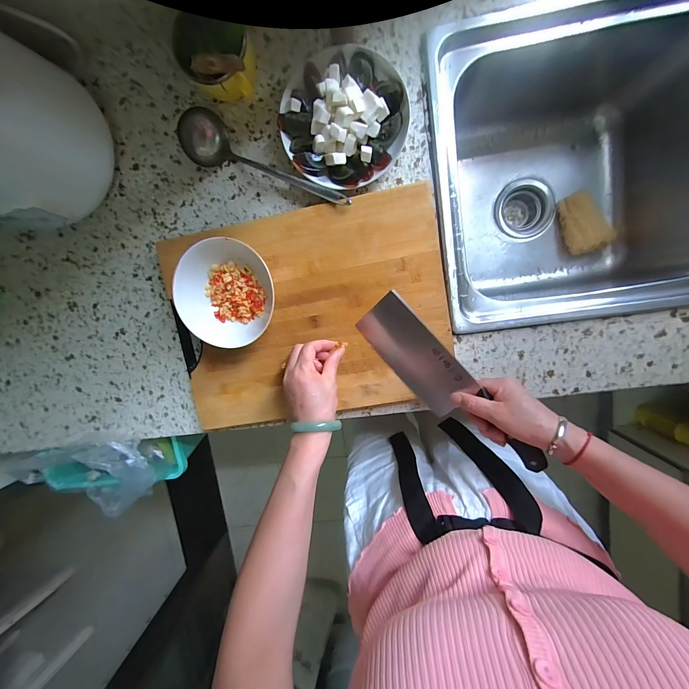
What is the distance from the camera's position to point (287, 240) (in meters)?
0.436

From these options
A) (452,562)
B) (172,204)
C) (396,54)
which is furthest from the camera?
(172,204)

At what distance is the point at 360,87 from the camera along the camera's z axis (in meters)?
0.392

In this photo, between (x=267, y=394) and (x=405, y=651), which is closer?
(x=405, y=651)

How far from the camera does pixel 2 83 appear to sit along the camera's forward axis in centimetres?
29.8

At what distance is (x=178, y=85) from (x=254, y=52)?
0.389 feet

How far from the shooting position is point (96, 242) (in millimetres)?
488

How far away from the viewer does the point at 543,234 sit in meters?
0.617

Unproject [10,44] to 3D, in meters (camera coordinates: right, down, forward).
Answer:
(-0.360, -0.323, 0.335)

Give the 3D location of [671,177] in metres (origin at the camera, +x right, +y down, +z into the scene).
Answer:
(0.513, -0.262, 0.487)

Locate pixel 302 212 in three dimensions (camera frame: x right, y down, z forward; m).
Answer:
(-0.058, -0.183, 0.429)

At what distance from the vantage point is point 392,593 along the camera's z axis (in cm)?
31.2

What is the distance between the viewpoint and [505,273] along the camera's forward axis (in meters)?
0.634

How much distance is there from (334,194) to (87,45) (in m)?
0.407

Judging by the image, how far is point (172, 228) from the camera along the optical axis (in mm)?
473

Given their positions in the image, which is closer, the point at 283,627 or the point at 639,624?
the point at 639,624

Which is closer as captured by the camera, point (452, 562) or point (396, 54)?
point (452, 562)

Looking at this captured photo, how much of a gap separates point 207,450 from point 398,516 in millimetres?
1231

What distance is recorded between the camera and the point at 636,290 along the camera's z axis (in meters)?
0.445

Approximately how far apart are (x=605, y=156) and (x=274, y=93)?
1.956 ft

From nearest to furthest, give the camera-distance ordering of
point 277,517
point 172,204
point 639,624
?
point 639,624 < point 277,517 < point 172,204

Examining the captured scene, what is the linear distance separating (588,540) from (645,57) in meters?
0.674

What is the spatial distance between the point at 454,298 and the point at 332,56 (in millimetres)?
350
